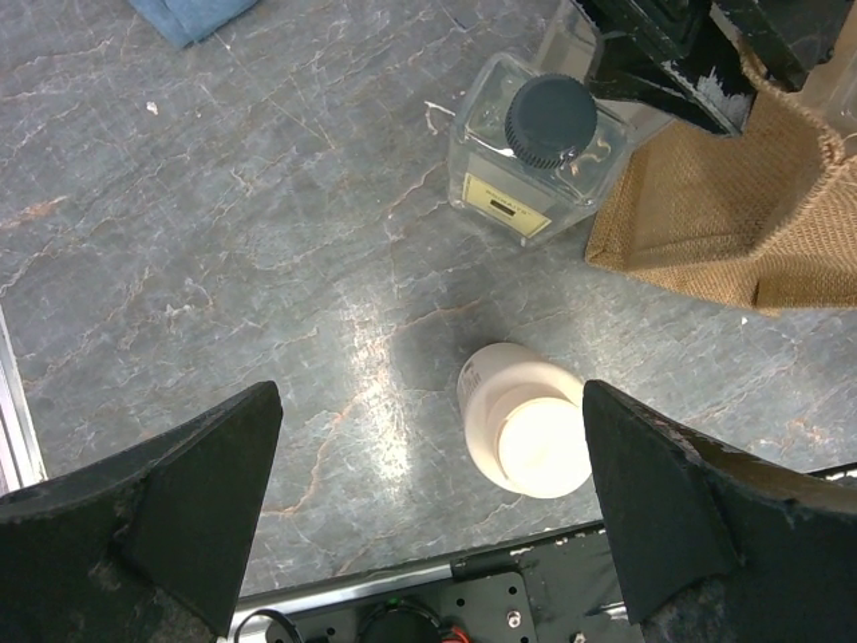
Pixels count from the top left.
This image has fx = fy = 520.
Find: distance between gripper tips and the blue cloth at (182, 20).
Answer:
353mm
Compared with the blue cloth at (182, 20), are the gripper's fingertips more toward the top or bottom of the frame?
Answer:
bottom
